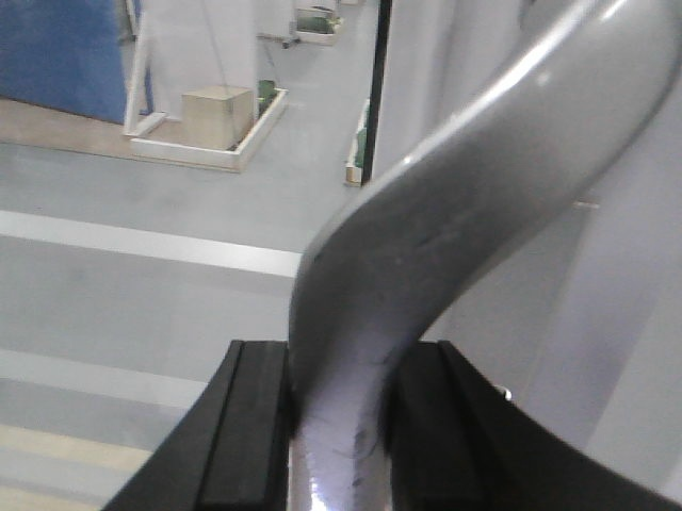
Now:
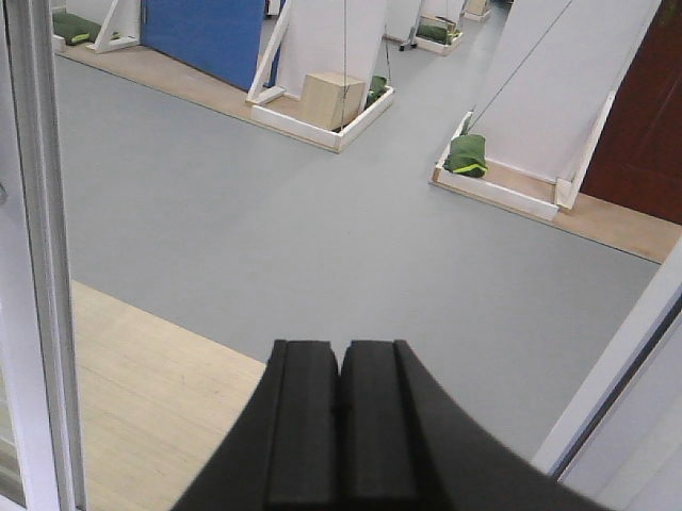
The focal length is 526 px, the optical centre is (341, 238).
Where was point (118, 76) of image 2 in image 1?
out of view
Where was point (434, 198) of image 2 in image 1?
[352, 200]
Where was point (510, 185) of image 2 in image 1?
hidden
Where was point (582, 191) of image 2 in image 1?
hidden
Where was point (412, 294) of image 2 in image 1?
hidden
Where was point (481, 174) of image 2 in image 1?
hidden
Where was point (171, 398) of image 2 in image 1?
out of view
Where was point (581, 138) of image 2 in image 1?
hidden
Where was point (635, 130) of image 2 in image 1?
hidden
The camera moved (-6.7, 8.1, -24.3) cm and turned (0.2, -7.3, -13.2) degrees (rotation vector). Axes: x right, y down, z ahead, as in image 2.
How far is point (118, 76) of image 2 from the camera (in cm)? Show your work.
Match in image 1: out of view, so can't triangulate
Depth by eye ≈ 305.5 cm
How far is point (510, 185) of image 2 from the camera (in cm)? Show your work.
Match in image 1: hidden, so can't triangulate
Depth by eye ≈ 292.0 cm
